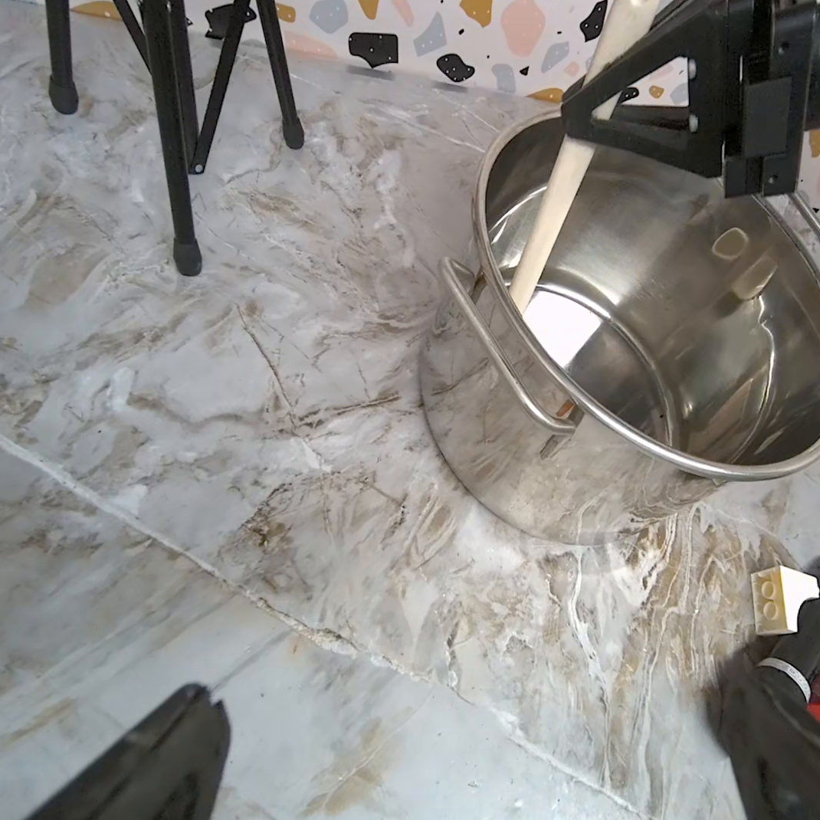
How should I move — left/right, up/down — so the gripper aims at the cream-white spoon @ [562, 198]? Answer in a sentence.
Depth aside, aligning with the cream-white spoon @ [562, 198] needs a move of 4.8 centimetres right and 5.9 centimetres up.
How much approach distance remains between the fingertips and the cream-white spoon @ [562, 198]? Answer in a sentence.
The gripper's remaining advance to be level with the cream-white spoon @ [562, 198] is 24.6 centimetres.
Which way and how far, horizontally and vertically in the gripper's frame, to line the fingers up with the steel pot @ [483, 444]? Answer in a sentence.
To line the gripper up with the steel pot @ [483, 444] in its own frame, it should move 0.4 centimetres right and 7.9 centimetres down.
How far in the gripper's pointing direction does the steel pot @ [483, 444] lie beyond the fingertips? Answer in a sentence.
Only counting the approach direction, the steel pot @ [483, 444] is forward of the fingertip plane by 22.9 centimetres.
